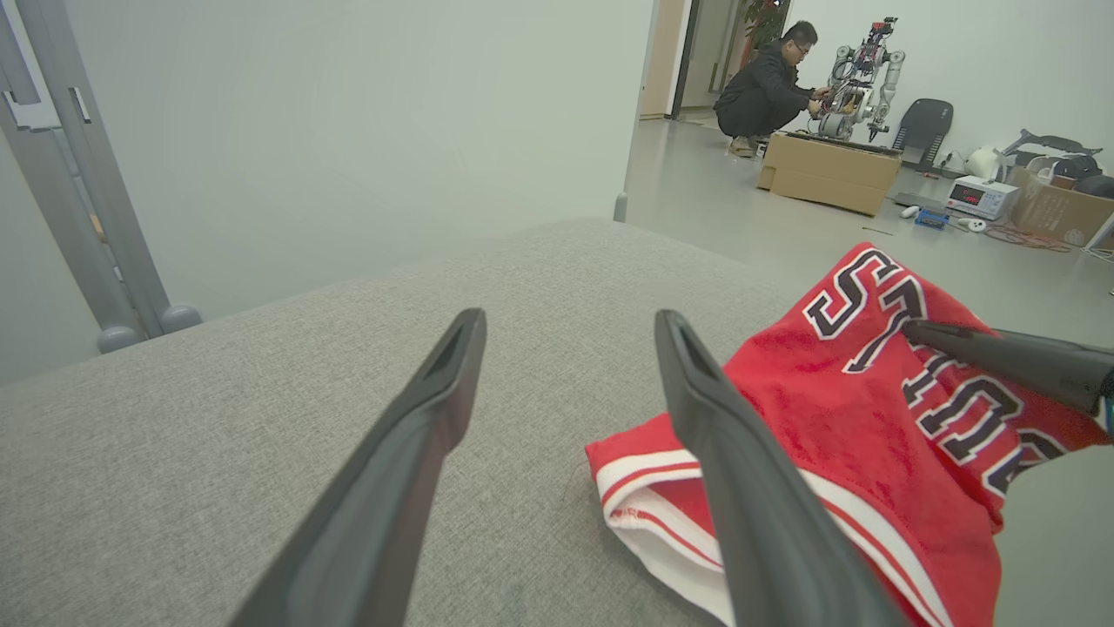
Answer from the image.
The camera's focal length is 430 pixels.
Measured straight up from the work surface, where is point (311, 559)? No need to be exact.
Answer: Its height is 5 inches.
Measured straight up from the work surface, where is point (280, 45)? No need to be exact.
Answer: It's 7 inches up.
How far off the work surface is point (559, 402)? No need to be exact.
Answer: Its height is 0 inches.
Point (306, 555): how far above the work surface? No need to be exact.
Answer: It's 5 inches up.
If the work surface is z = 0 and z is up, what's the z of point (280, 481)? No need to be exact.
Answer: It's 0 inches up.
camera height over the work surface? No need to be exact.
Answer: The camera is at 7 inches.
